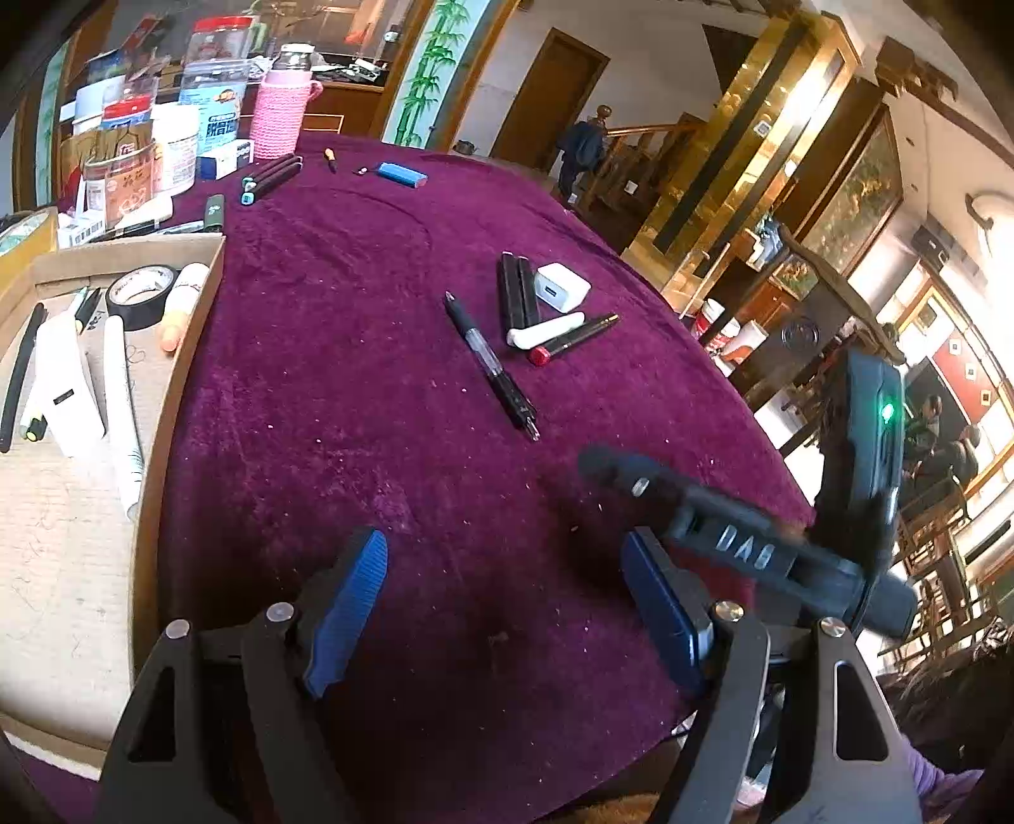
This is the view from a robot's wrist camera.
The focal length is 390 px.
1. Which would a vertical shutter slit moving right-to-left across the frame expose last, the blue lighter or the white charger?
the blue lighter
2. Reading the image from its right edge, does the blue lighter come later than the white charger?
yes
